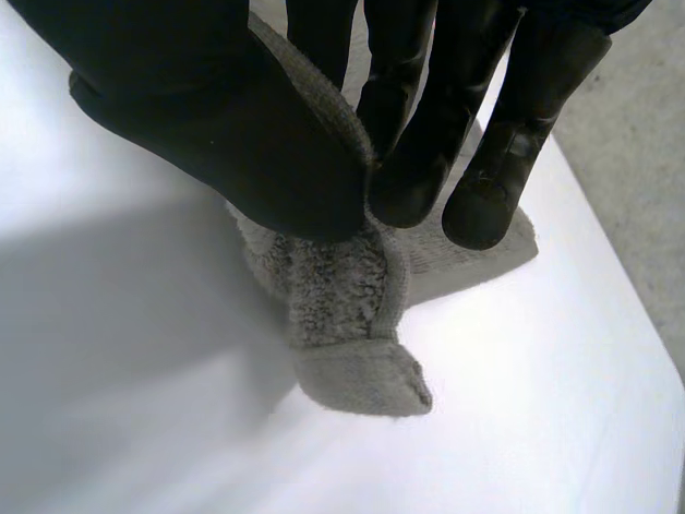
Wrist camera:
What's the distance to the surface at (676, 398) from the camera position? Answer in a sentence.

It's roughly 54.8 cm from the lens.

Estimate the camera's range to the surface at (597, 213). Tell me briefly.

60.2 cm, roughly.

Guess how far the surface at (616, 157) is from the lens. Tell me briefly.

Looks like 57.0 cm.

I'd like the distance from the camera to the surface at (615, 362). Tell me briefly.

Maybe 44.6 cm.

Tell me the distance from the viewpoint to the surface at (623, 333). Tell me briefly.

About 49.8 cm.

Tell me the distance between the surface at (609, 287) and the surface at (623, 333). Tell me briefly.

Close to 5.8 cm.

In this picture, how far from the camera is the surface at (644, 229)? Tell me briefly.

Around 57.2 cm.

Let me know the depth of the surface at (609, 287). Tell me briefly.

About 52.5 cm from the camera.

